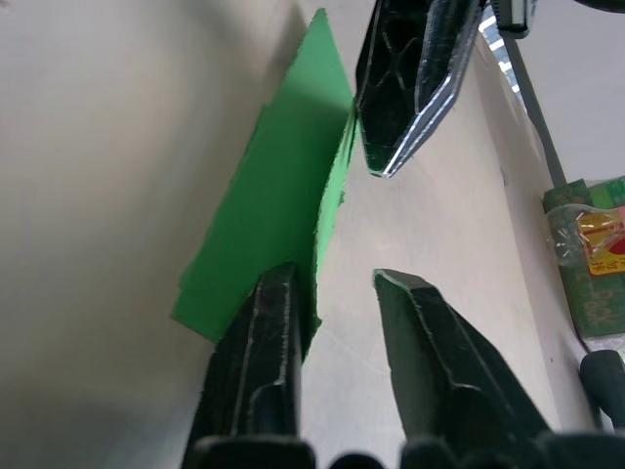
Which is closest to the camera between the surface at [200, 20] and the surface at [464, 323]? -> surface at [464, 323]
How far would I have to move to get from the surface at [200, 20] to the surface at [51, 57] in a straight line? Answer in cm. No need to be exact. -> 5
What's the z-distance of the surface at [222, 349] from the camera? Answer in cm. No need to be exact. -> 7
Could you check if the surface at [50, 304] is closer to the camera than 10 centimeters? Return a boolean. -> True
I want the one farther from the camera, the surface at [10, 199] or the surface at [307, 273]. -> surface at [307, 273]
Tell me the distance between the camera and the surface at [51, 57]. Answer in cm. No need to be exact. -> 8
